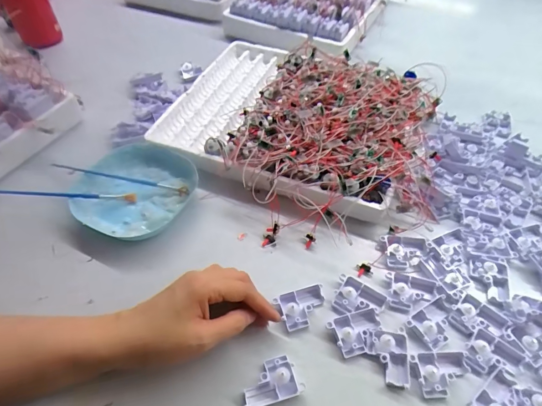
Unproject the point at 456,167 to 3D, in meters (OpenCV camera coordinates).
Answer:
(0.245, -0.047, 0.480)

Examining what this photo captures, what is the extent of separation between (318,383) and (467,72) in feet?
1.952

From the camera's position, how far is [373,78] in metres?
0.536

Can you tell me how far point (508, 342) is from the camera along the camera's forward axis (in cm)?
33.9

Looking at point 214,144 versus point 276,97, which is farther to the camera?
point 276,97

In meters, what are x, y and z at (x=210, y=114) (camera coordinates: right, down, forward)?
(-0.088, -0.129, 0.526)

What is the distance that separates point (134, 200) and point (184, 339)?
208 millimetres

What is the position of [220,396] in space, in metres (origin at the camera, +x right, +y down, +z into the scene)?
(-0.043, 0.164, 0.307)

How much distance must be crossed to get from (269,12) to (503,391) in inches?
26.01

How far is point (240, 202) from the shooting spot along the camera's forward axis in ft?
1.446

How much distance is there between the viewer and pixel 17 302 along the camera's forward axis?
14.34 inches

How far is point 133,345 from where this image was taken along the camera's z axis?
0.290 meters

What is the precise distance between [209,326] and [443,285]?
0.239m

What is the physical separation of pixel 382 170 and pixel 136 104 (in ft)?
1.268

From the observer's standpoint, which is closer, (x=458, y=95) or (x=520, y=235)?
(x=520, y=235)

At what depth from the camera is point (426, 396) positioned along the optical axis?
31.2 cm

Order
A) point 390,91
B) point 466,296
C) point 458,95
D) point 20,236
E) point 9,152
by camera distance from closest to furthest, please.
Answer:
point 466,296 < point 20,236 < point 9,152 < point 390,91 < point 458,95

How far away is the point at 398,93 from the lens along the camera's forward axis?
20.41 inches

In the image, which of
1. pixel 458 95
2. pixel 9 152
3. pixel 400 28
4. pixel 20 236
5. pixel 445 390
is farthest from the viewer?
pixel 400 28

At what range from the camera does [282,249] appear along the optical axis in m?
0.408

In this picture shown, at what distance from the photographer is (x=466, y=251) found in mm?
402

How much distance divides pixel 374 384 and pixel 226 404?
130 mm
